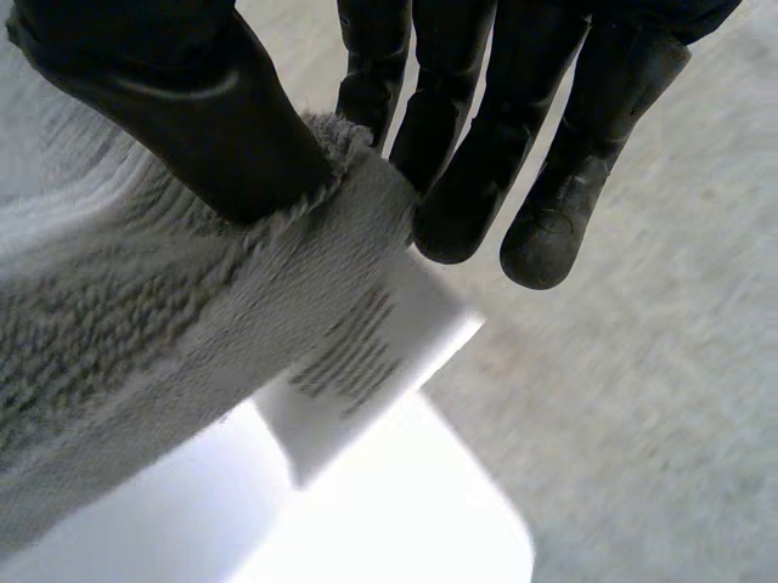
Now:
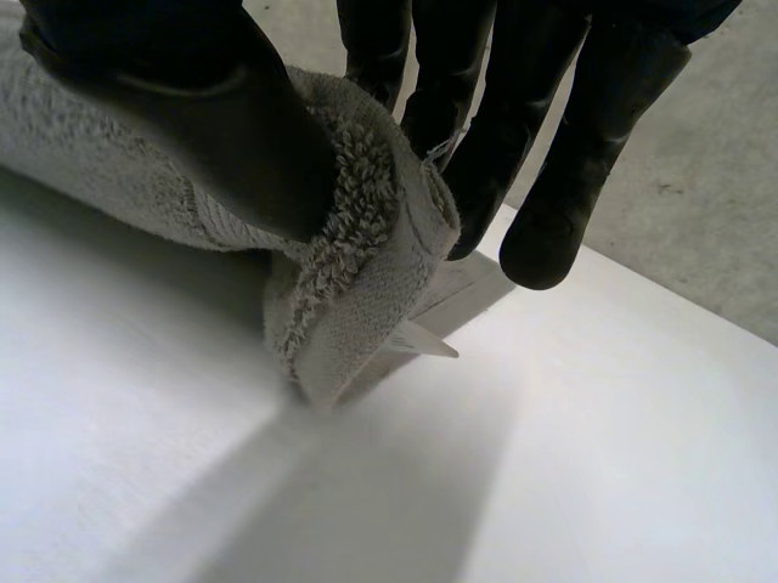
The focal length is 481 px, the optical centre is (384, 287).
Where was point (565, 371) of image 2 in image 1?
[278, 550]
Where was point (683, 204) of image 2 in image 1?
[496, 387]
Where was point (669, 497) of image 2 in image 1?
out of view
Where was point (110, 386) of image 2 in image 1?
out of view
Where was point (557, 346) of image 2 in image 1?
[291, 519]
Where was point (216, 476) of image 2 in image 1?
out of view
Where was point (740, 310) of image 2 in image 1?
[509, 484]
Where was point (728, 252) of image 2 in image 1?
[515, 437]
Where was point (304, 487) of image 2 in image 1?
out of view
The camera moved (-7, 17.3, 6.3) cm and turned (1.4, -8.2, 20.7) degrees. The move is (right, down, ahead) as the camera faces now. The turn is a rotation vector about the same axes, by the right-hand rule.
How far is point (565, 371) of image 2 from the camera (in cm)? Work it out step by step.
Match in image 1: (278, 550)
Lens distortion: small
Corrected for the turn = (278, 550) rotated by (-1.4, 8.2, -20.7) degrees = (448, 572)
Parallax in y = 572 − 371 = 201 px
Pixels from centre = 572 − 287 = 285 px
Depth = (focal length × move down − pixels from centre × move ahead) / parallax = (481 × 17.3 − 285 × 6.3) / 201 = (8321.3 − 1795.5) / 201 = 6525.8 / 201 = 32.5 cm
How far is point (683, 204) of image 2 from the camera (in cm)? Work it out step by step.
Match in image 1: (496, 387)
Lens distortion: small
Corrected for the turn = (496, 387) rotated by (-1.4, 8.2, -20.7) degrees = (603, 343)
Parallax in y = 343 − 204 = 139 px
Pixels from centre = 343 − 287 = 56 px
Depth = (focal length × move down − pixels from centre × move ahead) / parallax = (481 × 17.3 − 56 × 6.3) / 139 = (8321.3 − 352.8) / 139 = 7968.5 / 139 = 57.3 cm
